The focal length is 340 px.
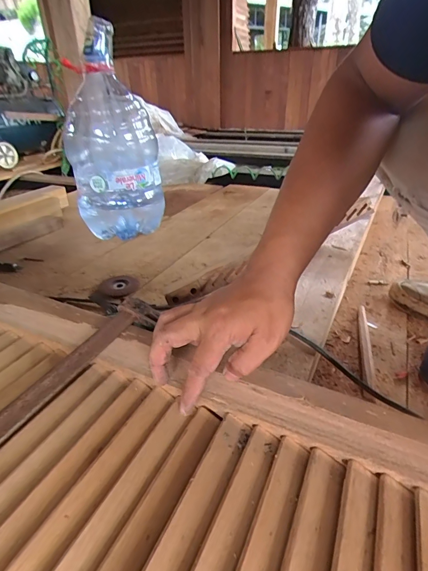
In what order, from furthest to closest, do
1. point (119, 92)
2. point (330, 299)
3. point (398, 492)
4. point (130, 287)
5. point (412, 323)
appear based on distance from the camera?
1. point (119, 92)
2. point (130, 287)
3. point (412, 323)
4. point (330, 299)
5. point (398, 492)

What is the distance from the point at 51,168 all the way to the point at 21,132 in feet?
0.80

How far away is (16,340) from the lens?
0.40 meters

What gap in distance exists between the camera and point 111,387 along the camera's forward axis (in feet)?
1.12

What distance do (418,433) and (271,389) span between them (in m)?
0.12

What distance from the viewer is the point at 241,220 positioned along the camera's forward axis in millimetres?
1152

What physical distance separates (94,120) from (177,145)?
34.78 inches

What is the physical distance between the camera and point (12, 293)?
0.46 meters

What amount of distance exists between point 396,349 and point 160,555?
492 mm

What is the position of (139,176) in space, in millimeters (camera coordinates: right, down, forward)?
(-196, -288, 906)

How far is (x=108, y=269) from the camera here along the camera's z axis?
84.1 centimetres

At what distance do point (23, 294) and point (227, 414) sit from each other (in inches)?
12.64

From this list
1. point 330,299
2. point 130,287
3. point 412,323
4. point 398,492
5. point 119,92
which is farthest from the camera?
point 119,92

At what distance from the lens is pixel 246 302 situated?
0.31 metres

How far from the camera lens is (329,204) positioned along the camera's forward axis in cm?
34.2

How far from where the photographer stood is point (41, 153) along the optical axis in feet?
7.14

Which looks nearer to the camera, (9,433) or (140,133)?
(9,433)

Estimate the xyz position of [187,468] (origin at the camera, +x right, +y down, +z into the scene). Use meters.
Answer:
(-0.022, 0.149, 0.279)

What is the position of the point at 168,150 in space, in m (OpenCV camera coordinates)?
(-0.220, -0.650, 1.659)

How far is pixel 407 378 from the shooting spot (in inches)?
20.28

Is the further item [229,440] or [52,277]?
[52,277]

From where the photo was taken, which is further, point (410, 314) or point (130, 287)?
point (130, 287)

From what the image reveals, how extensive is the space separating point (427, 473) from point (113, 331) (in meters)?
0.32
